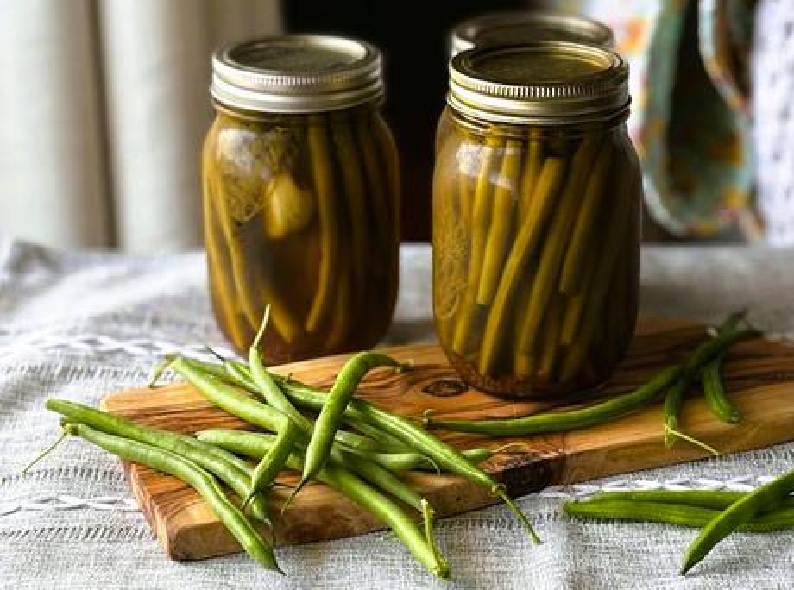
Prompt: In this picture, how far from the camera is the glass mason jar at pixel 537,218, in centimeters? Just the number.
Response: 84

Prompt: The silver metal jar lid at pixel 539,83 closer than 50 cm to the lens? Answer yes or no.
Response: no

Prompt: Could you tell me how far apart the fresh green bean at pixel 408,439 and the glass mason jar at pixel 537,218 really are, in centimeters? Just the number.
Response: 10

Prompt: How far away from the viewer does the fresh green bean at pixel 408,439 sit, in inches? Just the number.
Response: 33

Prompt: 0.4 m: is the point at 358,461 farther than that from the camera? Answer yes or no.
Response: yes

